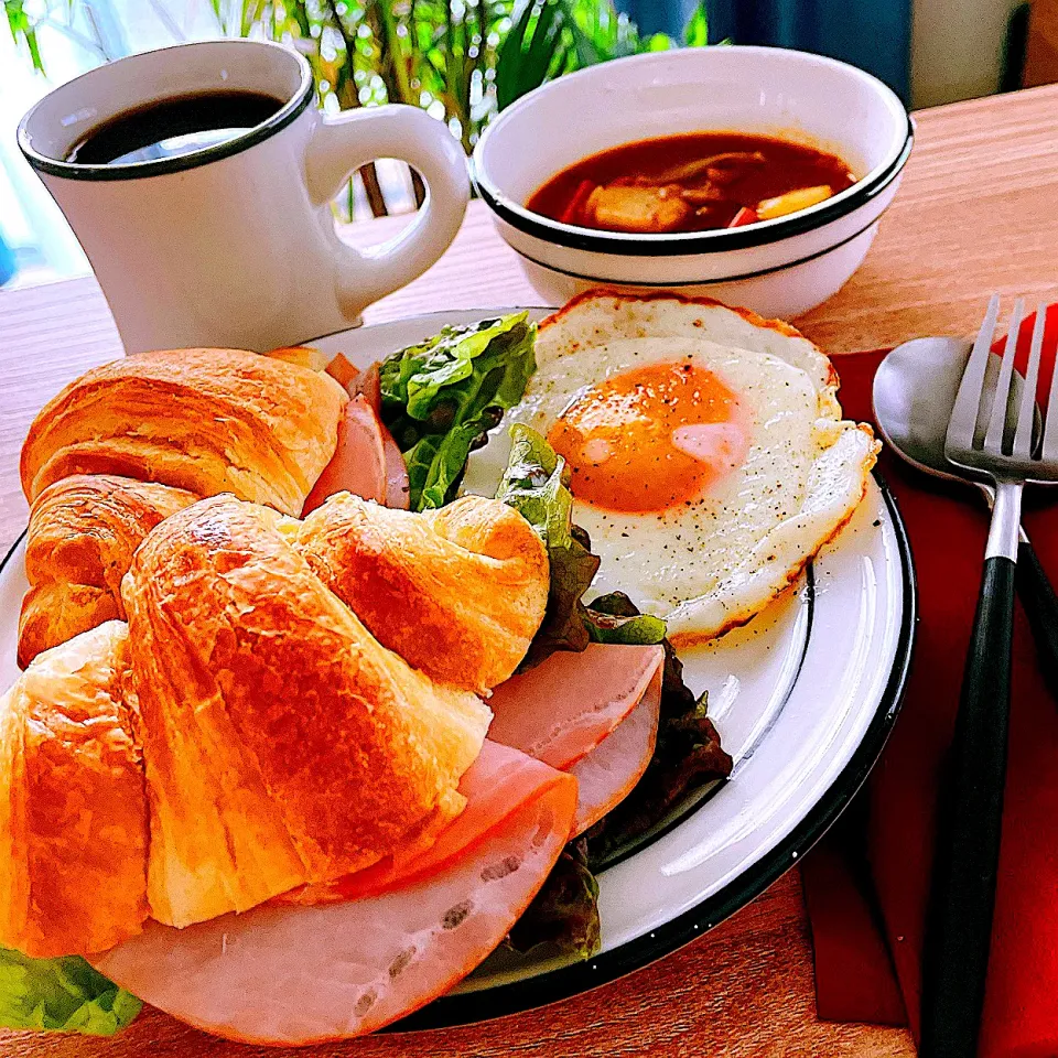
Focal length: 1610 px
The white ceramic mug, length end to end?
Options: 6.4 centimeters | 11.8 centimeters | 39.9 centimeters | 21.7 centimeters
11.8 centimeters
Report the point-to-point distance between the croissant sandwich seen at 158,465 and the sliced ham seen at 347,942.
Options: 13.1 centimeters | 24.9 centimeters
13.1 centimeters
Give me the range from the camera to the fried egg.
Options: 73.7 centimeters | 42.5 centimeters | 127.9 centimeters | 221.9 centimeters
42.5 centimeters
